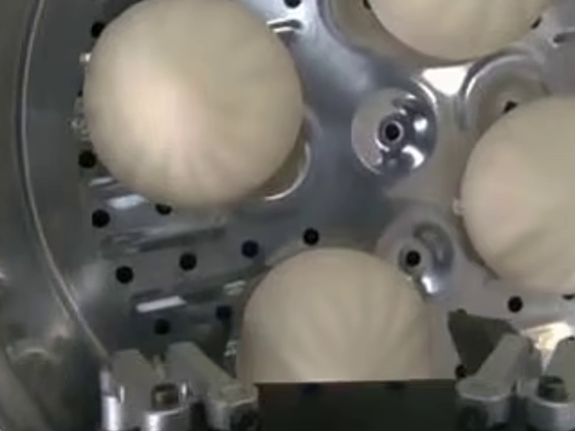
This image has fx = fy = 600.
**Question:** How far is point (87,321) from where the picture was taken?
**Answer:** 230 millimetres

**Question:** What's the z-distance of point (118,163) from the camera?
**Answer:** 201 millimetres

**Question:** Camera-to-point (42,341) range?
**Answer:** 199 millimetres

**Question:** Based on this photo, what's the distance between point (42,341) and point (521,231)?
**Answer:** 165 millimetres

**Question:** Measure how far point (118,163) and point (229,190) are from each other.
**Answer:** 38 millimetres

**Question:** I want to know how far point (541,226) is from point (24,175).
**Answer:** 185 millimetres

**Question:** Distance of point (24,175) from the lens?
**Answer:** 220 millimetres

